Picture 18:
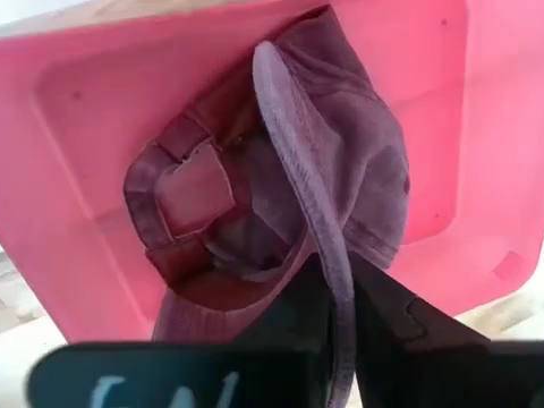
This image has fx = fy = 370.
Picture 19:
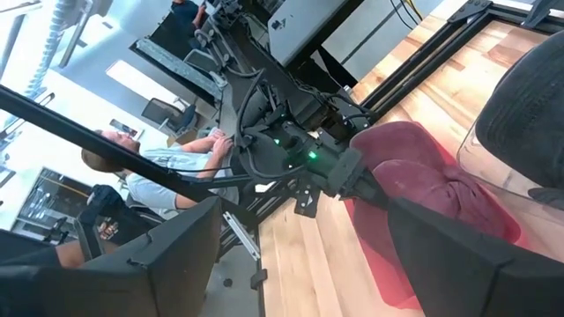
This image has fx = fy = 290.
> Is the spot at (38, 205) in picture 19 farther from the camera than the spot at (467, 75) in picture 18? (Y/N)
Y.
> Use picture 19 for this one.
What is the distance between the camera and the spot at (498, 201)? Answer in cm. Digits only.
39.3
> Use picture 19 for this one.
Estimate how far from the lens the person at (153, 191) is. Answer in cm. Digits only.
142.2
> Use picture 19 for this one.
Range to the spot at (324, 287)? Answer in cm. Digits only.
54.8
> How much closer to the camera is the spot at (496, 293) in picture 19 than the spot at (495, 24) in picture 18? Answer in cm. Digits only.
15.8
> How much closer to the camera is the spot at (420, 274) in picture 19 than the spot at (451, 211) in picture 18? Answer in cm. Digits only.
18.9
